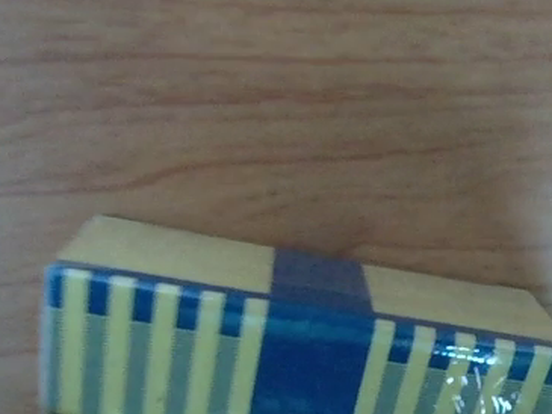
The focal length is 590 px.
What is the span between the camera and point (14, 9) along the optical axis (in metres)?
0.08

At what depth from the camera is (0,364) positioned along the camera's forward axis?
0.310ft

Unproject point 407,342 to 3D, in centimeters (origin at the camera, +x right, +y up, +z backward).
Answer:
(1.6, -1.6, -6.9)

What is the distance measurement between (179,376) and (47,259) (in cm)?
3.1

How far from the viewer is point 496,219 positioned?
85mm

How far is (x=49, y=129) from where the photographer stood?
8.4 centimetres

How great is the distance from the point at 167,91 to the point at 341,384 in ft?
0.15

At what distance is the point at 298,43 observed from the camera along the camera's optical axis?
79 millimetres

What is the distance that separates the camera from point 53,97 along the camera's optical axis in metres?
0.08

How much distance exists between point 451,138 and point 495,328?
0.03 metres

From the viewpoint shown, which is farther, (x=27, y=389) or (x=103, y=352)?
(x=27, y=389)

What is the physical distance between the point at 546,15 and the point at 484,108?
14 millimetres

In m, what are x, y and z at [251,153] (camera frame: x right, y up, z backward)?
(-0.003, 0.007, -0.083)

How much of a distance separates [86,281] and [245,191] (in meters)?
0.03

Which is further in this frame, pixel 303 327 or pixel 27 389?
pixel 27 389

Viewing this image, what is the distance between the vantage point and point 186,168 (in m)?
0.08

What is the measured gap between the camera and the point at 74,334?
0.230ft

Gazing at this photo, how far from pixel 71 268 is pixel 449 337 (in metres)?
0.04

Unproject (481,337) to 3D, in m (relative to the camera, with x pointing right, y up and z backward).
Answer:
(0.025, -0.016, -0.070)

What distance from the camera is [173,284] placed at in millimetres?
69
